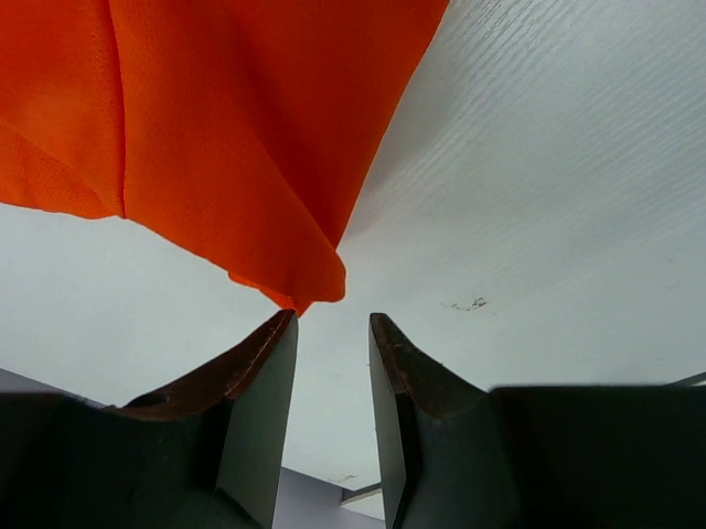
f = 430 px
Checking: how far is the surface at <335, 117> from my camera right now? 0.143 m
Tell me which of the surface at <121, 366> and the surface at <129, 297> is more distant from the lens. the surface at <121, 366>
Next: the surface at <21, 256> or the surface at <530, 22>, which is closer to the camera? the surface at <530, 22>
What is the distance between the camera and the surface at <114, 224>? 0.202 m
